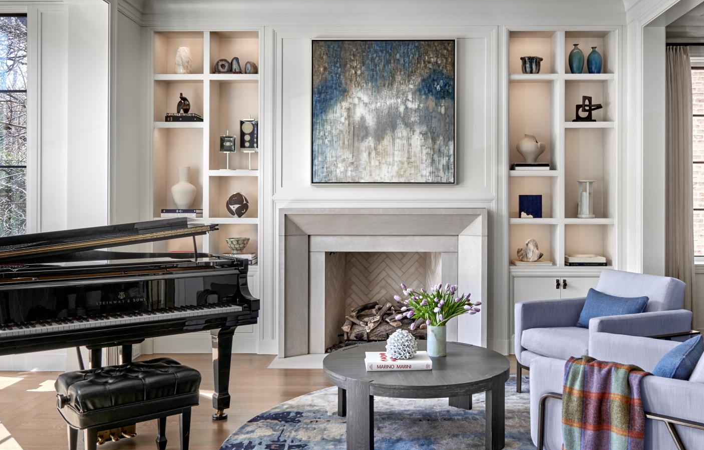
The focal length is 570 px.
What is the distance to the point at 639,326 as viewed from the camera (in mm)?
3275

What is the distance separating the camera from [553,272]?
4.97 metres

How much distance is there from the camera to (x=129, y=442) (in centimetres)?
315

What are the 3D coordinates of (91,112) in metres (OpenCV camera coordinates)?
(-2.02, -0.86, 4.66)

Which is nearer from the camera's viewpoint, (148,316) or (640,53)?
(148,316)

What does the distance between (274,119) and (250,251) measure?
122 cm

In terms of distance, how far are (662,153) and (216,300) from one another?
12.3 ft

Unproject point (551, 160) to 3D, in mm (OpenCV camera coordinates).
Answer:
(1822, -583, 5172)

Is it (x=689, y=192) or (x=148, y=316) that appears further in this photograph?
(x=689, y=192)

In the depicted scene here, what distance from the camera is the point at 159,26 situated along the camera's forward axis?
5275mm

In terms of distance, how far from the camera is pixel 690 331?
132 inches

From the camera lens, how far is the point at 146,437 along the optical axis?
3.24 meters

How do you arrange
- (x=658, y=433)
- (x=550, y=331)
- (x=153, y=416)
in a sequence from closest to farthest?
1. (x=658, y=433)
2. (x=153, y=416)
3. (x=550, y=331)

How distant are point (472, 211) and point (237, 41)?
8.84 feet

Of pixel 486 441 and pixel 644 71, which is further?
pixel 644 71

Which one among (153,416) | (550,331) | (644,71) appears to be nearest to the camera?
(153,416)

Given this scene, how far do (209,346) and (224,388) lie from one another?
175cm

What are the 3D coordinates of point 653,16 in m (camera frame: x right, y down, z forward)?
(2.41, -1.66, 4.53)

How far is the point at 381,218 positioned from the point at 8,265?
9.22ft

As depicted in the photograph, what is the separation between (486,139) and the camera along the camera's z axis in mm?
5049

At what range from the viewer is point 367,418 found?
2786 mm

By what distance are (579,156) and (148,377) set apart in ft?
13.8

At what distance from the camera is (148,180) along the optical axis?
5197mm
